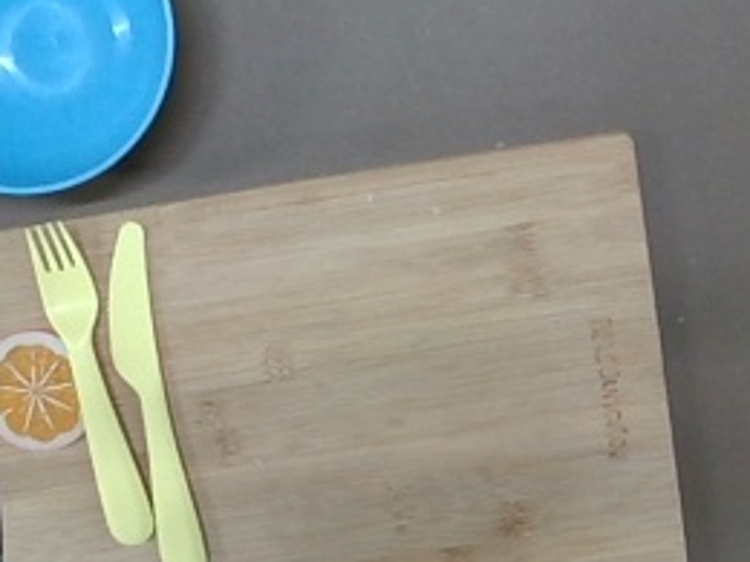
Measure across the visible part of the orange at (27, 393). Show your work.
Physical size ≈ 5.5 cm
Opposite edges: (14, 336), (40, 449)
Size in pixels = √((40 - 14)² + (449 - 336)²) = 116 px
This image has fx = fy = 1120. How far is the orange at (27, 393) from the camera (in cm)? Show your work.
Distance from the camera = focal length · physical size / size in pixels = 1120 · 5.5 / 116 = 53.1 cm
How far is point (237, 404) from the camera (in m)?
0.53
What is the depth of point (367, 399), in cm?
52.5
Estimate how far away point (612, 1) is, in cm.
51.5
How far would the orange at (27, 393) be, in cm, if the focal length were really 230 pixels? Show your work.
Distance from the camera = focal length · physical size / size in pixels = 230 · 5.5 / 116 = 10.9 cm
